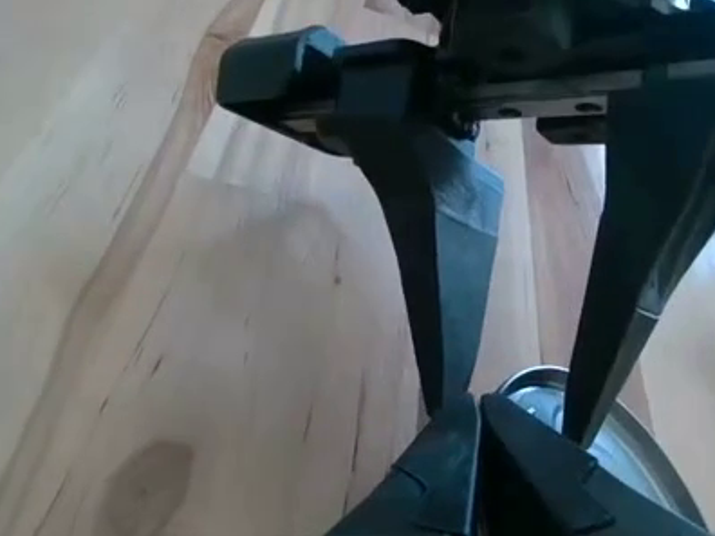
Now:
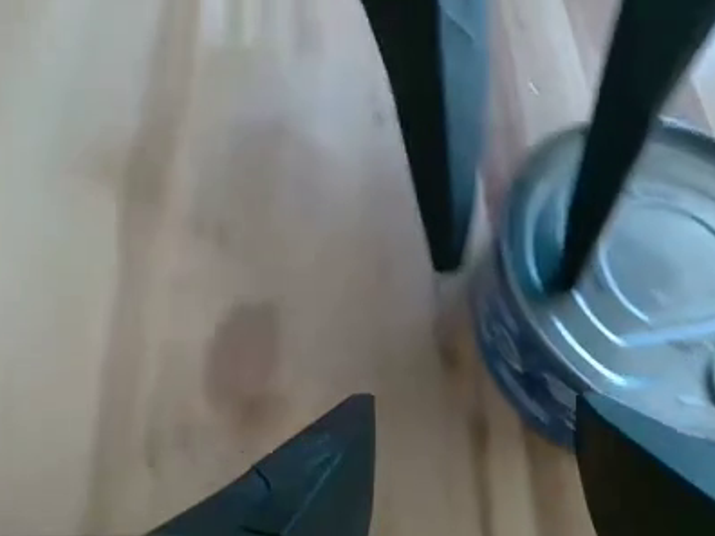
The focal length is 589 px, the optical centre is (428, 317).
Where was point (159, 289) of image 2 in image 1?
[82, 411]
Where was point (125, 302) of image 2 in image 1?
[43, 418]
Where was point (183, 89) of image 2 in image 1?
[159, 215]
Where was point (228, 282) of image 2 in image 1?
[153, 415]
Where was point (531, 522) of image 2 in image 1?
out of view
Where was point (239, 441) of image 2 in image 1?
out of view
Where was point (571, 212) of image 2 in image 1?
moved
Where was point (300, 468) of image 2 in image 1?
on the gripper
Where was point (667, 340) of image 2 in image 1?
out of view
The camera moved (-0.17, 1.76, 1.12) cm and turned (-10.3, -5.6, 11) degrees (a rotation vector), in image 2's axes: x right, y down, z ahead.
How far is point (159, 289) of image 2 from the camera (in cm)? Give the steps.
Match in image 1: (82, 411)
Lens distortion: small
Corrected for the turn = (82, 411) rotated by (10.3, 5.6, -11) degrees = (174, 357)
Shift in y = 357 - 289 = 68 px
Pixels from centre = 357 - 317 = 40 px
Depth = (focal length * move down - pixels from centre * move ahead) / shift = (589 * 1.76 - 40 * 1.12) / 68 = (1036.64 - 44.8) / 68 = 991.84 / 68 = 14.6 cm
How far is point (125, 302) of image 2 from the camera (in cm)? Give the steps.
Match in image 1: (43, 418)
Lens distortion: small
Corrected for the turn = (43, 418) rotated by (10.3, 5.6, -11) degrees = (142, 370)
Shift in y = 370 - 302 = 68 px
Pixels from centre = 370 - 317 = 53 px
Depth = (focal length * move down - pixels from centre * move ahead) / shift = (589 * 1.76 - 53 * 1.12) / 68 = (1036.64 - 59.36) / 68 = 977.28 / 68 = 14.4 cm
